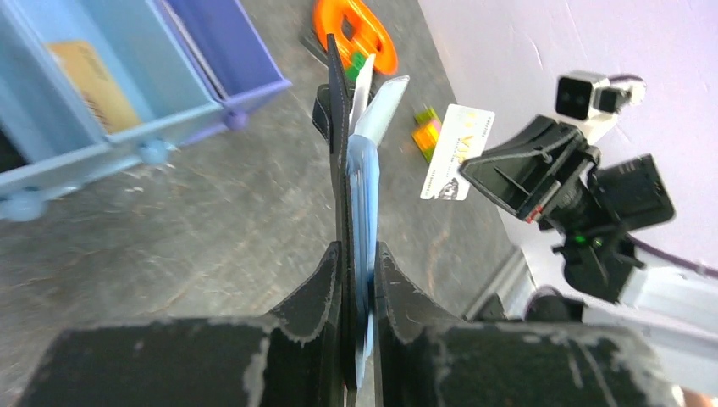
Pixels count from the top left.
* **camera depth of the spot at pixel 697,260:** 62 centimetres
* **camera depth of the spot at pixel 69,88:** 19 centimetres
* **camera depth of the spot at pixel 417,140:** 58 centimetres
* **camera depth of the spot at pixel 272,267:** 33 centimetres
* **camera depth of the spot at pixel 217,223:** 30 centimetres
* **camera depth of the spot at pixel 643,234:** 65 centimetres
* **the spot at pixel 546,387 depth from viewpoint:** 3 centimetres
